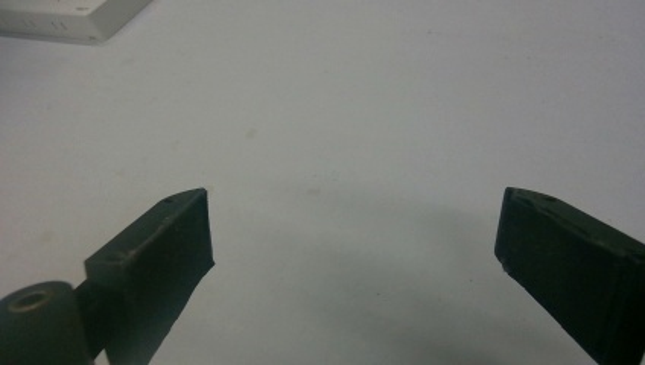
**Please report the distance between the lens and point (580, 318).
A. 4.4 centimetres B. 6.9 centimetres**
B

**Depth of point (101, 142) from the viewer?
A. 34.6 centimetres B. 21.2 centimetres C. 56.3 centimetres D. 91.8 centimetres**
B

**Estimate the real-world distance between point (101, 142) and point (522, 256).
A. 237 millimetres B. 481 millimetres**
A

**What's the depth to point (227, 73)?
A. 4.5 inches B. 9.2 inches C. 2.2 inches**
B

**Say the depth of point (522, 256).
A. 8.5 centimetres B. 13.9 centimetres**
A

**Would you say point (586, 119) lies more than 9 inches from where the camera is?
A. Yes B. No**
B

